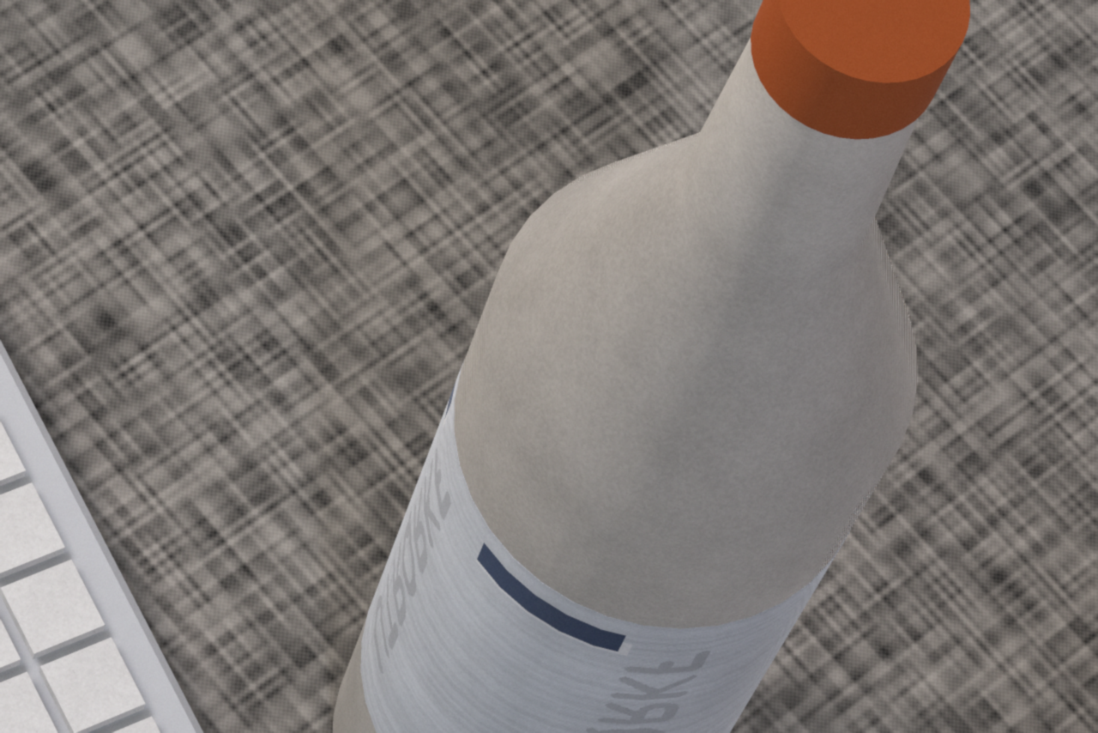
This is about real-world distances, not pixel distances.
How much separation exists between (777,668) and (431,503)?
159 millimetres

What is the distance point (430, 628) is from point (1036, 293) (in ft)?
0.752

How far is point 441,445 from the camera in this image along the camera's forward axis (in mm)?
793

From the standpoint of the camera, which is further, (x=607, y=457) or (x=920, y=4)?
(x=607, y=457)

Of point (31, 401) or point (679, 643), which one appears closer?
point (679, 643)

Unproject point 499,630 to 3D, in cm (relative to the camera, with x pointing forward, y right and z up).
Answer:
(79.3, -0.9, -4.8)

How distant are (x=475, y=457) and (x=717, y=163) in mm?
100

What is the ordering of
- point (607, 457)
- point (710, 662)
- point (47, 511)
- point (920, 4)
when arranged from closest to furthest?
point (920, 4)
point (607, 457)
point (710, 662)
point (47, 511)

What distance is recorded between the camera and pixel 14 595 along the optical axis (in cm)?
89.4

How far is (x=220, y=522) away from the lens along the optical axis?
929 mm

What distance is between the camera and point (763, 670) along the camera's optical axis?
82.2 cm

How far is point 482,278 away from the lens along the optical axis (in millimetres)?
968

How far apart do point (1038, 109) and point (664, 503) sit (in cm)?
31.0

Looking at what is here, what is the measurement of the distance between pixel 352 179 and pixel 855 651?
0.153 m

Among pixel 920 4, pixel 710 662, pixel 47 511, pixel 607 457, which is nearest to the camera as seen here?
pixel 920 4

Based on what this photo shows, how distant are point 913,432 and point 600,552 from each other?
0.765 feet

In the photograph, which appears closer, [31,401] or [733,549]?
[733,549]

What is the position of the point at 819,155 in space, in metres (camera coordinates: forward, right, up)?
(0.669, 0.041, 0.032)

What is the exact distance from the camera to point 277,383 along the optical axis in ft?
3.104

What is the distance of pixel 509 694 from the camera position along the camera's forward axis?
0.810 m

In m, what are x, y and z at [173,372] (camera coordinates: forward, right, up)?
(0.943, -0.081, -0.001)

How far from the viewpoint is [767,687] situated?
0.936 m

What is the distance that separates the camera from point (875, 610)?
3.113 ft
